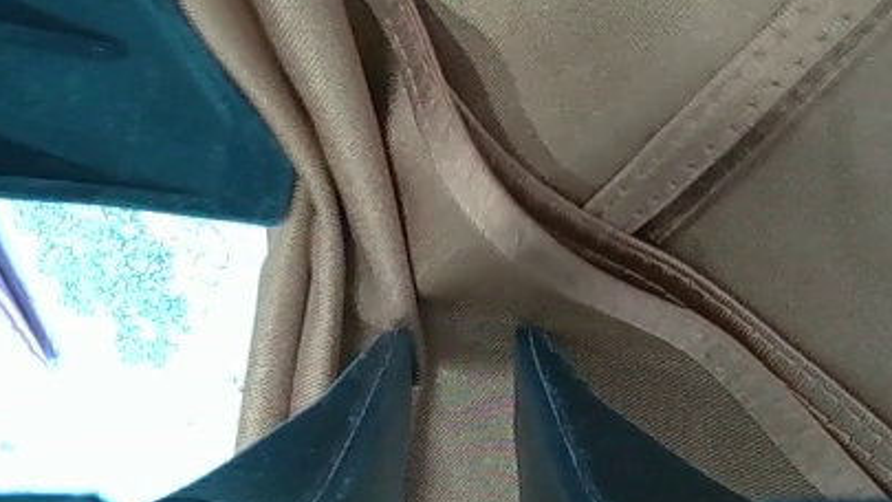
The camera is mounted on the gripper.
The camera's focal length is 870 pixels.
Taken left-right from the claw, the cloth at (712, 40) is located three centimetres right.
Along the camera's viewing axis, the cloth at (712, 40) is twelve centimetres out.
